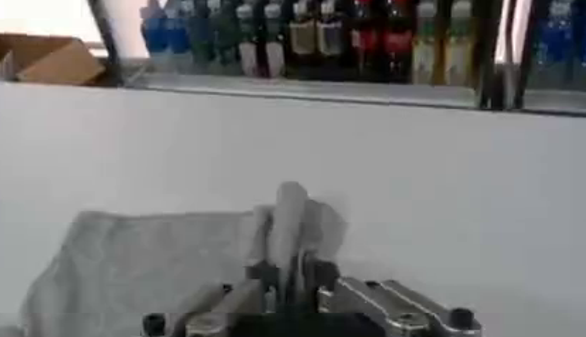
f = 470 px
**Question:** The point near <135, 273> is how far from the camera, in millimeters?
**Answer:** 238 mm.

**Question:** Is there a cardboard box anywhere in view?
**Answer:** Yes, part of a brown cardboard box is visible at the upper left.

**Question:** What's the length of the vector from the spot at <224, 36> to the point near <135, 273>, in millimeters?
**Answer:** 1046 mm.

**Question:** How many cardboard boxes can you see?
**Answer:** There is one cardboard box.

**Question:** For the spot at <361, 91> and the spot at <473, 150>, how much farther from the camera is the first, in millimeters?
**Answer:** 828 mm.

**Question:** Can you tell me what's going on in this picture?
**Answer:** A metal gripper is holding a grey cloth over a white surface, with rows of colourful drink bottles in the background.

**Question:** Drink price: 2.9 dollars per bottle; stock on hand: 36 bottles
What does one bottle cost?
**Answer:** 2.9 dollars

